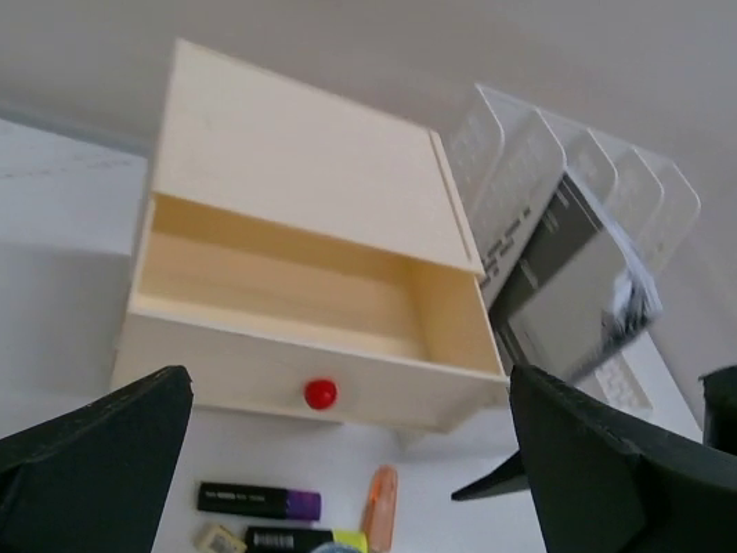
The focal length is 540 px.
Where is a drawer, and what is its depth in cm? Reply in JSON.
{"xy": [282, 289], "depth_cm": 38.6}
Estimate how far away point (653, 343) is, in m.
0.942
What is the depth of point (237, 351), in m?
0.280
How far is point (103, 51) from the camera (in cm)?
57.1
